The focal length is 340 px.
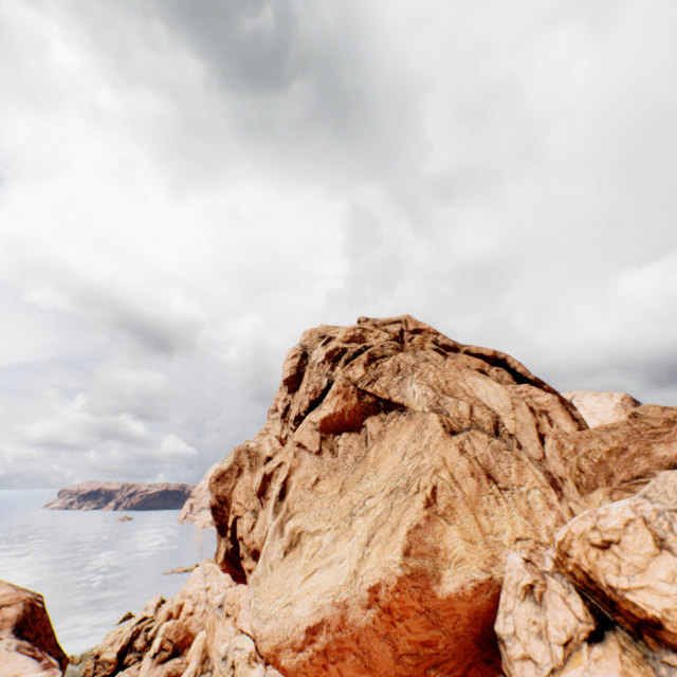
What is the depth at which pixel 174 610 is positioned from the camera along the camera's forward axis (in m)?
44.9

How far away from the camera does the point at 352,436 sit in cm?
2397

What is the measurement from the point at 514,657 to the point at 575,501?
9.08 meters

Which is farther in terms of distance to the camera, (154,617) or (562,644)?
(154,617)

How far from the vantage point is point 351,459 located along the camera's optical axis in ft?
74.1

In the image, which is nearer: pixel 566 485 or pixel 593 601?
pixel 593 601

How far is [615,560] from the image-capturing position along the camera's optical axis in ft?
41.0

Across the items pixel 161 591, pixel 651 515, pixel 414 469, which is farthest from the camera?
pixel 161 591

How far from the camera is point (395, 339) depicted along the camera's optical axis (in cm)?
3366

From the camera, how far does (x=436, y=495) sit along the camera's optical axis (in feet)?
57.7

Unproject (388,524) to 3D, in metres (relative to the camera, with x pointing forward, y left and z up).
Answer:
(16.83, -2.50, -9.23)

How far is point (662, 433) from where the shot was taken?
777 inches

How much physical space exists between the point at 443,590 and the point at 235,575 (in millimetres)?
18804

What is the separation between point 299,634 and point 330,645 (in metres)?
1.37

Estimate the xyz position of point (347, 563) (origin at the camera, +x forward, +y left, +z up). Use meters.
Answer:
(16.11, -0.43, -10.70)

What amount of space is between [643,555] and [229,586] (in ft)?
153

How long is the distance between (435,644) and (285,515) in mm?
9508

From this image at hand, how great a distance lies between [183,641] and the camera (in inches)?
1551

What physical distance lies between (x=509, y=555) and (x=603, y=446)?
9949 mm

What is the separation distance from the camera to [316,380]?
2688 centimetres

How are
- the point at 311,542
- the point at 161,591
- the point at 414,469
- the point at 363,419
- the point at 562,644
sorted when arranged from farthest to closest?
the point at 161,591 > the point at 363,419 > the point at 414,469 > the point at 311,542 > the point at 562,644

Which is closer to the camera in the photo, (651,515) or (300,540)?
(651,515)

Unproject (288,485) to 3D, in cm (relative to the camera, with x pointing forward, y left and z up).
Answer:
(2161, 321, -935)
